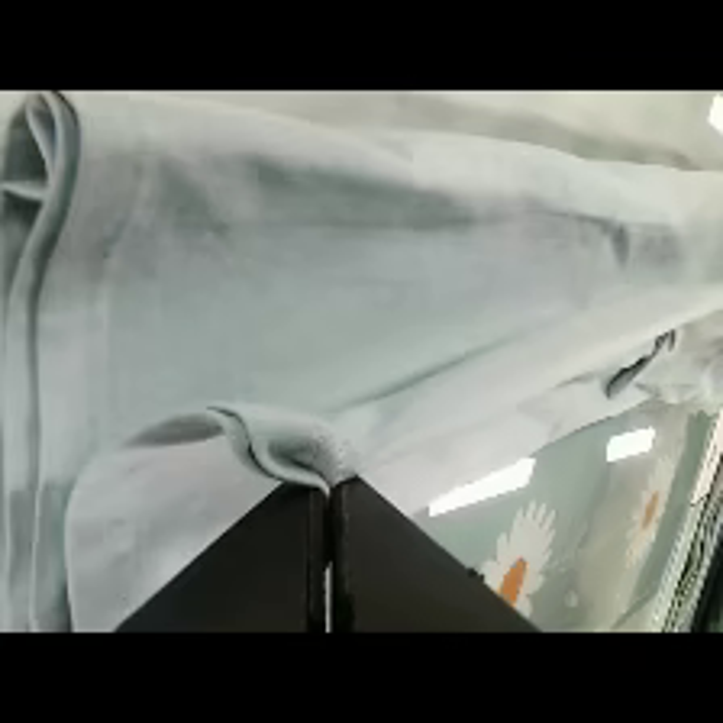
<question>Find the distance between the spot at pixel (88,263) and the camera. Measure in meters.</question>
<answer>0.20 meters</answer>
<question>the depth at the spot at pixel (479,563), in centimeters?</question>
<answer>46 centimeters</answer>
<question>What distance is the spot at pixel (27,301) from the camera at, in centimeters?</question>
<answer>19 centimeters</answer>
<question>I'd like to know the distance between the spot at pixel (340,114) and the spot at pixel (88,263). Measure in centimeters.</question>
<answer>11 centimeters</answer>
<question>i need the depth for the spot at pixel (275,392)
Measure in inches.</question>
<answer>11 inches</answer>
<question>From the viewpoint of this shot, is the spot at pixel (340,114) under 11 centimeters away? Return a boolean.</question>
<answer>false</answer>
